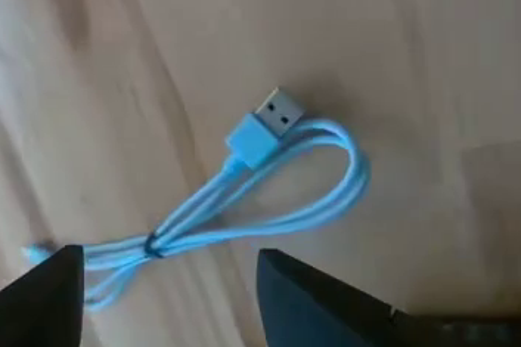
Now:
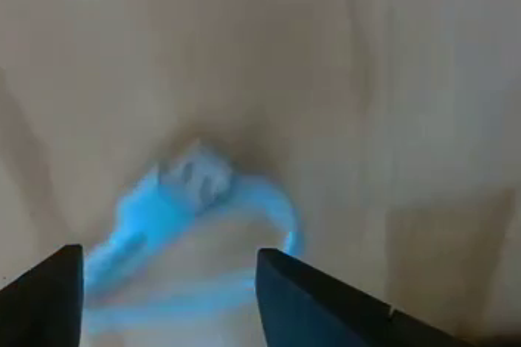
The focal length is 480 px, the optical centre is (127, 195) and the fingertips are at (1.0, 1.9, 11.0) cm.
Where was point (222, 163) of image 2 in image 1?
[295, 106]
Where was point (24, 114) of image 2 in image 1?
[173, 82]
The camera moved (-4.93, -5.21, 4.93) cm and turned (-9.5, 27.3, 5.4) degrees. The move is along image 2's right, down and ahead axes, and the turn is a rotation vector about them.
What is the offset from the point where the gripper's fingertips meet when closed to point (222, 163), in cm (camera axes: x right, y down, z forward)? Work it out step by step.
In image 1: (295, 106)
Lens distortion: small
Without the rotation = (295, 106) rotated by (9.5, -27.3, -5.4) degrees = (48, 20)
Shift in x = 48 - 222 = -174 px
Pixels from centre = 48 - 127 = -79 px
Depth = (focal length * move right - pixels from centre * move ahead) / shift = (480 * (-4.93) - (-79) * 4.93) / (-174) = (-2366.4 - (-389.47)) / (-174) = -1976.93 / (-174) = 11.4 cm
Right of the camera = (x - centre x) * depth / focal length = (222 - 127) * 11.4 / 480 = 2.3 cm
Down from the camera = (y - centre y) * depth / focal length = (163 - 195) * 11.4 / 480 = -0.8 cm
Offset = (right, down, depth) - fingertips = (2.3, -0.8, 11.4) - (1.0, 1.9, 11.0) = (1.3, -2.7, 0.4) cm
Is that point where the fingertips would close? no
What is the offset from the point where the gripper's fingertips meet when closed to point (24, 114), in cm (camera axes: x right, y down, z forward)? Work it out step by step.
In image 1: (173, 82)
Lens distortion: small
Without the rotation = (173, 82) rotated by (9.5, -27.3, -5.4) degrees = (-87, -13)
Shift in y = -13 - 114 = -127 px
Pixels from centre = -13 - 195 = -208 px
Depth = (focal length * move down - pixels from centre * move ahead) / shift = (480 * (-5.21) - (-208) * 4.93) / (-127) = (-2500.8 - (-1025.44)) / (-127) = -1475.36 / (-127) = 11.6 cm
Right of the camera = (x - centre x) * depth / focal length = (24 - 127) * 11.6 / 480 = -2.5 cm
Down from the camera = (y - centre y) * depth / focal length = (114 - 195) * 11.6 / 480 = -2.0 cm
Offset = (right, down, depth) - fingertips = (-2.5, -2.0, 11.6) - (1.0, 1.9, 11.0) = (-3.5, -3.9, 0.6) cm
Is that point where the fingertips would close? no
